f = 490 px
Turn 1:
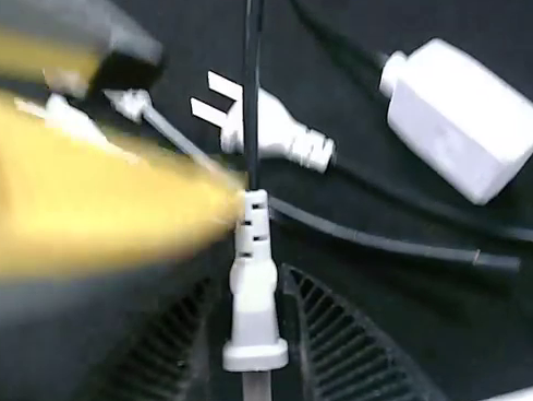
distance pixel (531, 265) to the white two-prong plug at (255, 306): 10 centimetres.
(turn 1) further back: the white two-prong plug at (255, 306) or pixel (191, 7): Pixel (191, 7).
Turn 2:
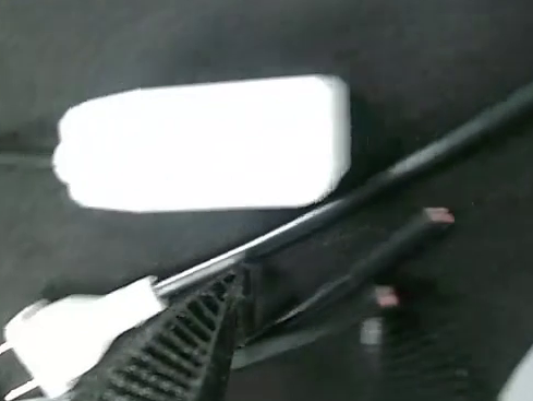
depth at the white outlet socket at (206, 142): 8 centimetres.
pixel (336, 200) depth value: 11 centimetres.
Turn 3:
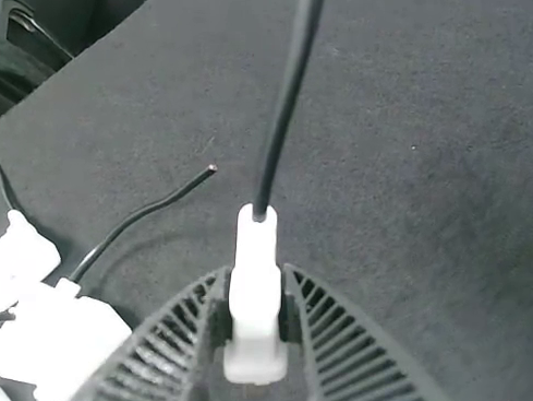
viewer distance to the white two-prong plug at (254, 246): 13 centimetres.
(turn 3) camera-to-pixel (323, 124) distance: 26 centimetres.
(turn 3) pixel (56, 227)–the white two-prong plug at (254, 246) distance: 23 centimetres.
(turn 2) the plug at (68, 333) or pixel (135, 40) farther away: The plug at (68, 333).
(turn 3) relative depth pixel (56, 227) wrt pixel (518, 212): 12 centimetres.
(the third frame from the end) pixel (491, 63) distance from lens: 19 centimetres.
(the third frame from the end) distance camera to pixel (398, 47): 20 centimetres.
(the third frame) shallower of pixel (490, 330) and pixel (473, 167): Pixel (490, 330).
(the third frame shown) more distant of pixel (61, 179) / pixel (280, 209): Pixel (61, 179).
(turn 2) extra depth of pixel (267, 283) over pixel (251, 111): 4 centimetres.
